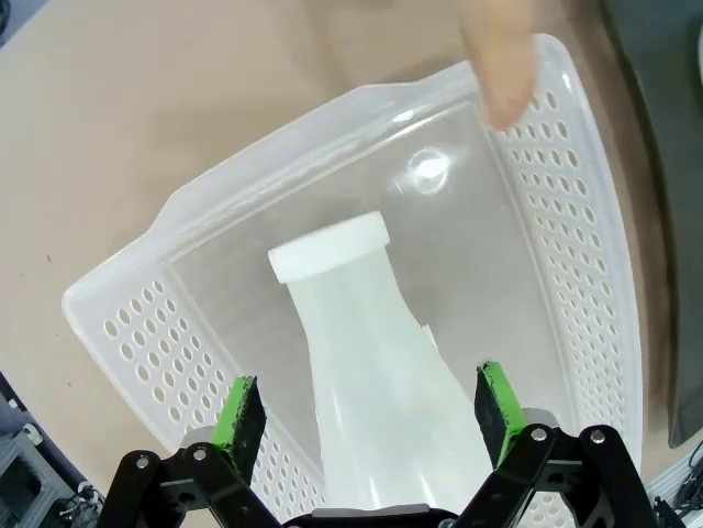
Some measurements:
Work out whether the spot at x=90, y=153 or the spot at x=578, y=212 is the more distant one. The spot at x=90, y=153
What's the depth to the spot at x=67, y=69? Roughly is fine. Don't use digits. Sixteen centimetres
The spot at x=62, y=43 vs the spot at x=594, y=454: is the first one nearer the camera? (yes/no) No
